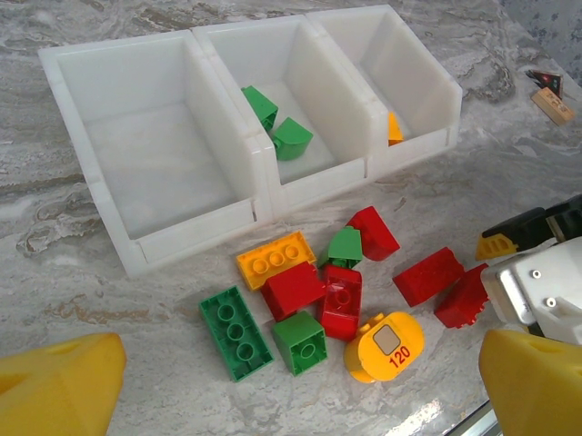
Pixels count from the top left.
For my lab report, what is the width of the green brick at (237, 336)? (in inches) It's about 1.3in across.
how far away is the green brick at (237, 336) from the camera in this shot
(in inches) I'd say 10.6in.
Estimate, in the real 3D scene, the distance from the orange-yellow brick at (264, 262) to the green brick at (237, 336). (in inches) Estimated: 2.6in.
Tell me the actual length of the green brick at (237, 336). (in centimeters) Around 6.4cm, longest side.
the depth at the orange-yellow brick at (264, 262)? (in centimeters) Close to 30.8cm.
